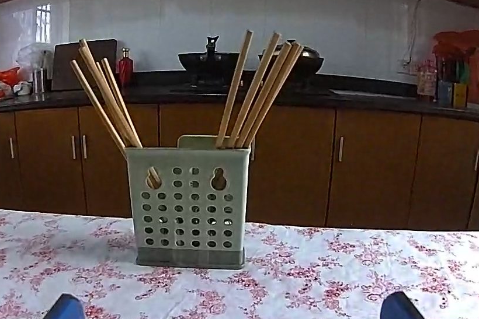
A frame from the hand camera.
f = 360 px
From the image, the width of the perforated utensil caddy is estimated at 125 mm.
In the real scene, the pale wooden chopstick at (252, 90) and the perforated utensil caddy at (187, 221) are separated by 159 mm, point to point.
